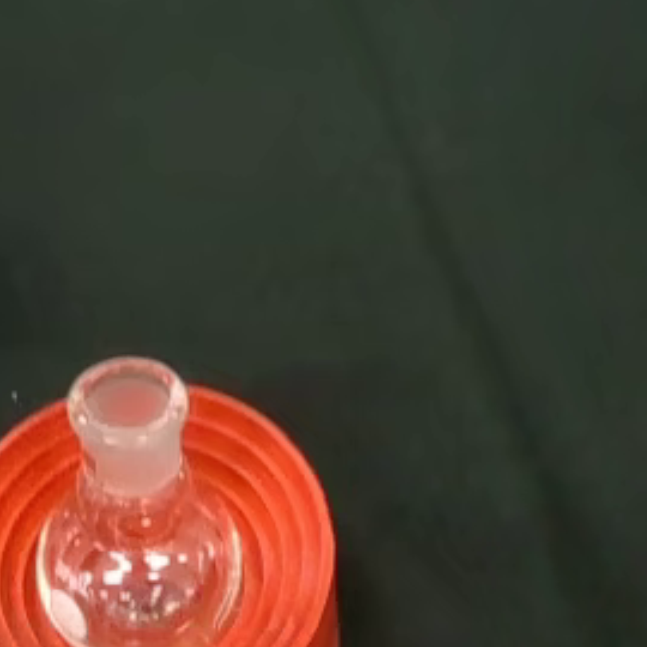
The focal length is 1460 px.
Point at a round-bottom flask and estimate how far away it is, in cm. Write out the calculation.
Location: (142, 535)
Endpoints: (53, 514), (226, 514)
Span in the image = 226 - 53 = 173 px
Actual span ≈ 4.2 cm
Distance from the camera = focal length * actual span / span in the image = 1460 * 4.2 / 173 = 35.4 cm
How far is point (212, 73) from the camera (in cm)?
52.3
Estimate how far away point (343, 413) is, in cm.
42.4
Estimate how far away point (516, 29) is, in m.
0.52
